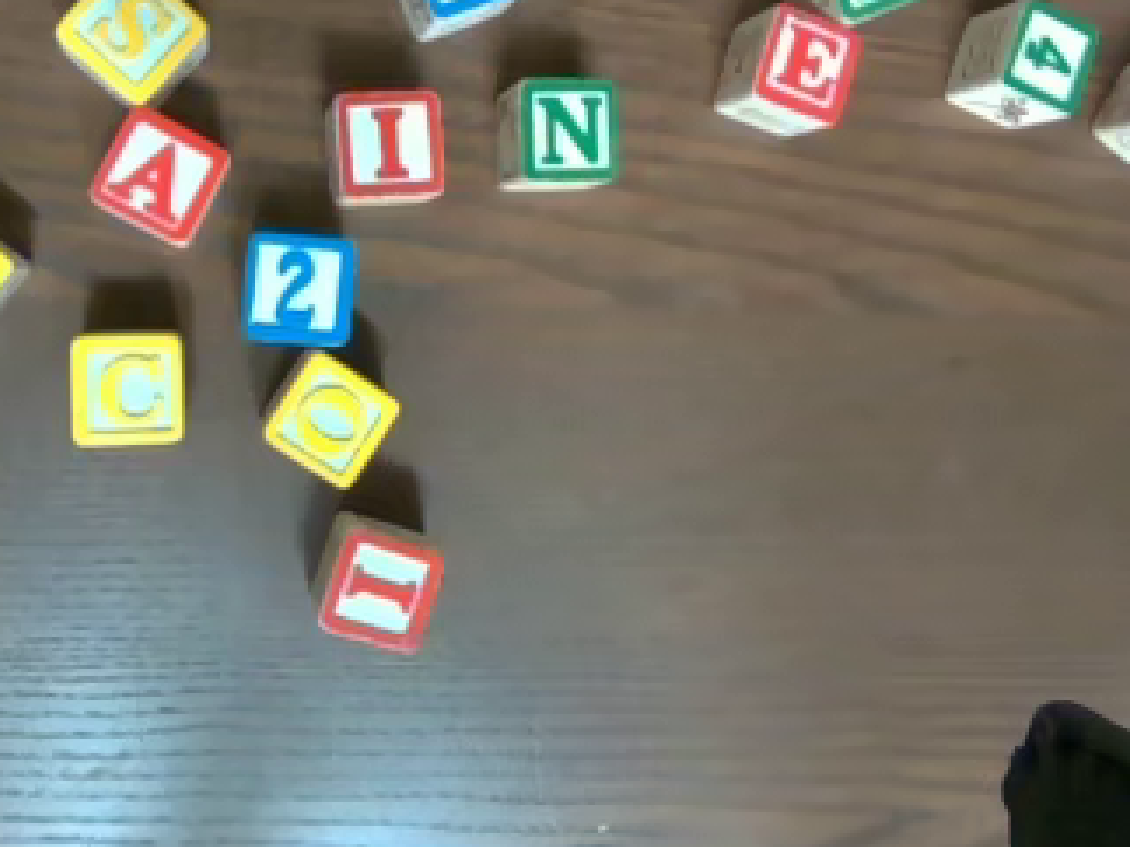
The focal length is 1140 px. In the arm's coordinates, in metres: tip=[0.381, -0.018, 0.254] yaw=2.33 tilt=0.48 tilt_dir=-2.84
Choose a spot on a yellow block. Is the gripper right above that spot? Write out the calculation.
Yellow block: pixel (330, 418)
Spot straight below the gripper: (260, 452)
Offset right in the image ~ 0.017 m
Offset up in the image ~ 0.012 m
Image right, in the arm's axes = (cos(yaw), sin(yaw)) = (cos(2.33), sin(2.33)) = (-0.688, 0.725)
Image up, in the arm's axes = (-sin(yaw), cos(yaw)) = (-0.725, -0.688)
Move = offset right * image right + offset up * image up = 0.017 * (-0.688, 0.725) + 0.012 * (-0.725, -0.688) = (-0.020, 0.004) m
New position = tip + move = (0.381, -0.018) + (-0.020, 0.004) = (0.361, -0.014) m
Distance to move = sqrt((-0.020)**2 + 0.004**2) = 0.02040 m
Lined up (within 0.02 m)? 0.02040 >= 0.02, so no
